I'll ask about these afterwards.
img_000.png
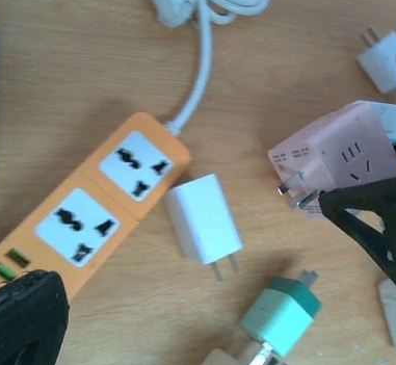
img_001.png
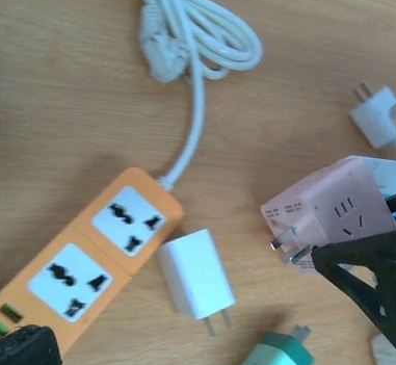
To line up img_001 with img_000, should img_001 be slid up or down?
Up.

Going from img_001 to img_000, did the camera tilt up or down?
Down.

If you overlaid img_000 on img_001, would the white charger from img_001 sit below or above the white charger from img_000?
Below.

